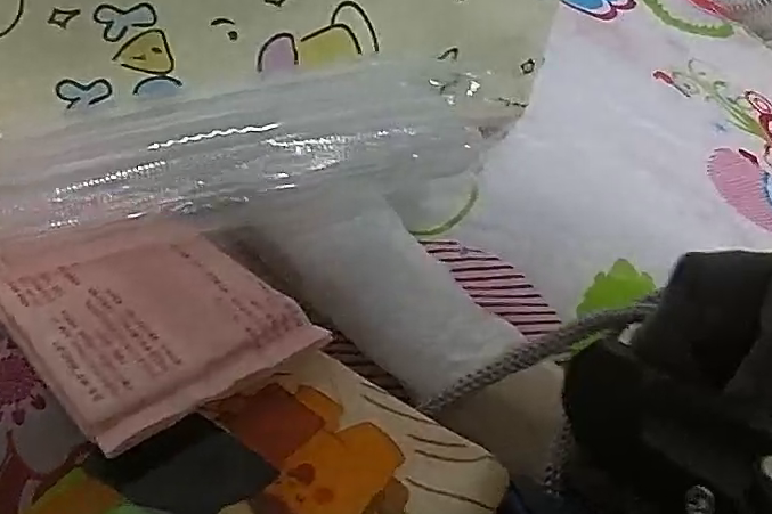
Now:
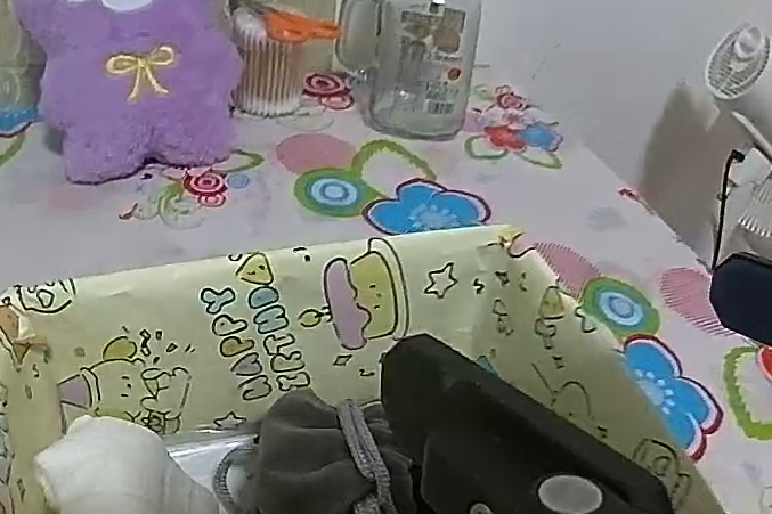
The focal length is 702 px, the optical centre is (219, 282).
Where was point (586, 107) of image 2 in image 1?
out of view
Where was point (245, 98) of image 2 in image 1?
out of view
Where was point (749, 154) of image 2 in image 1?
out of view
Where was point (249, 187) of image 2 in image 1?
out of view
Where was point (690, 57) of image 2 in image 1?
out of view
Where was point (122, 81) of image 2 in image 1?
out of view
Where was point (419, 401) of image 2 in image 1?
on the gripper
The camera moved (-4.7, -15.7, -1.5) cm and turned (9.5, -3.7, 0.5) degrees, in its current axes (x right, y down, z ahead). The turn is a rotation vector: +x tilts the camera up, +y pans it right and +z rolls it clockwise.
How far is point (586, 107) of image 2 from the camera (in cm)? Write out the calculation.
Match in image 1: out of view, so can't triangulate
Depth by eye: about 68.6 cm
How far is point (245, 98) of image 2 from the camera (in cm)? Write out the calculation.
Match in image 1: out of view, so can't triangulate
Depth by eye: about 52.5 cm
